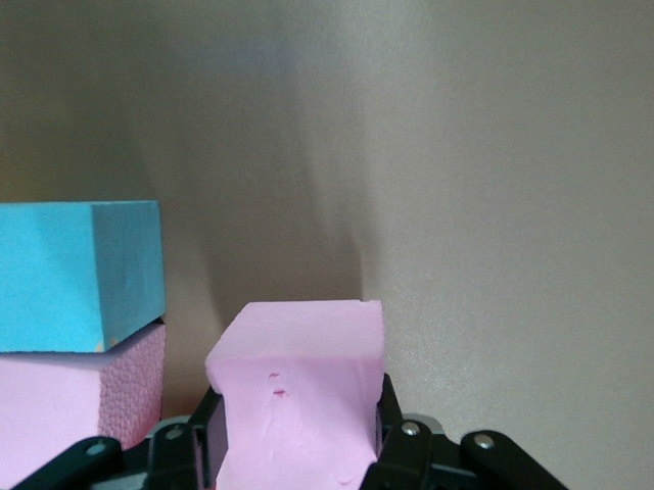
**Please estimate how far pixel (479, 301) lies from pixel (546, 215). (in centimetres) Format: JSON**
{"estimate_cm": 5.6}

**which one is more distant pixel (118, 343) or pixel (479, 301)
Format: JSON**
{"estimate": "pixel (479, 301)"}

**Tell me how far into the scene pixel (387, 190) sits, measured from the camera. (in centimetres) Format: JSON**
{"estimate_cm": 20.5}

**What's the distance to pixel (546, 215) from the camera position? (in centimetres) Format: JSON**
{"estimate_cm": 20.5}

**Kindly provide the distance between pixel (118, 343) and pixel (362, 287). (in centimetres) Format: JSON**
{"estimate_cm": 12.2}

